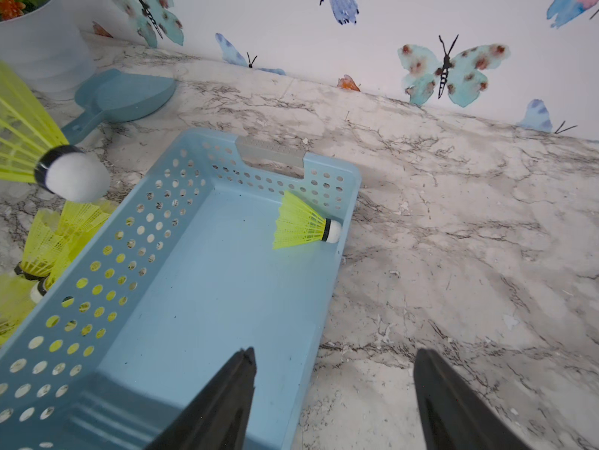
Quick one: fingertip distance to the shuttlecock @ 301,227?
a) 19.0 centimetres
b) 34.3 centimetres
a) 19.0 centimetres
